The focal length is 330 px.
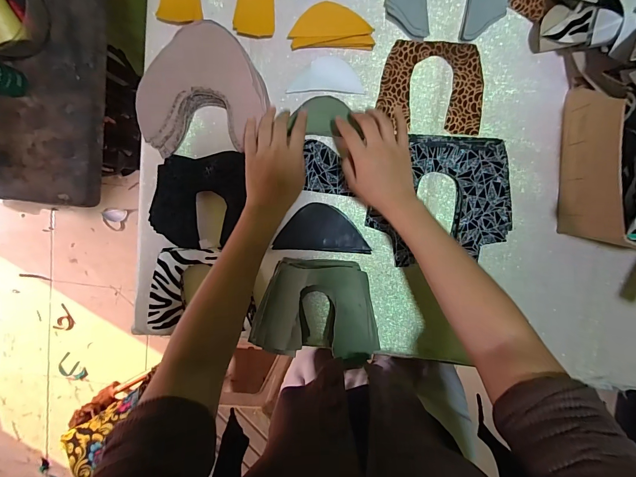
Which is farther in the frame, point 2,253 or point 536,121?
point 2,253

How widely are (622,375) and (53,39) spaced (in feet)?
3.194

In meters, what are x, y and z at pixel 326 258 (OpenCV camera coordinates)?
(0.013, 0.031, 0.512)

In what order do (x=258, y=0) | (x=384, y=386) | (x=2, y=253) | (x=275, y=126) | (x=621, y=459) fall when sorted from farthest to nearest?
1. (x=2, y=253)
2. (x=258, y=0)
3. (x=275, y=126)
4. (x=384, y=386)
5. (x=621, y=459)

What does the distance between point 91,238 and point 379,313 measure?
1.214 m

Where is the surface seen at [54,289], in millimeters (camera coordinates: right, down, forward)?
(-1015, 196, 1281)

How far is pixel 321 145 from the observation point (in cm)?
48.5

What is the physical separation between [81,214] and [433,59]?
132.0 centimetres

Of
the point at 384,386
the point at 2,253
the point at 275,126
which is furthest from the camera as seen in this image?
the point at 2,253

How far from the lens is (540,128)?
466 millimetres

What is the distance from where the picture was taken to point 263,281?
516mm

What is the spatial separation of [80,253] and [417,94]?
1.345 meters

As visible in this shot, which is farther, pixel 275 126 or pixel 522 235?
pixel 522 235

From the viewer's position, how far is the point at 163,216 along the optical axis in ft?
1.586

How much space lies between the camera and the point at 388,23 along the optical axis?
1.523ft

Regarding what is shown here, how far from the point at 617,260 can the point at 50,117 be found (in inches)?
33.96

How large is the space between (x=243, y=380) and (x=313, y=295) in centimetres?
97.7

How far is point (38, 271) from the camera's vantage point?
1293 millimetres

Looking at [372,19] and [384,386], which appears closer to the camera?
[384,386]

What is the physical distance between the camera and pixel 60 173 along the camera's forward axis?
514mm

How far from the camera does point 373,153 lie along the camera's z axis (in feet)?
1.363

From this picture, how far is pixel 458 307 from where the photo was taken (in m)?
0.363

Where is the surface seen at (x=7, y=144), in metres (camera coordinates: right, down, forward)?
(-0.476, -0.145, 0.511)
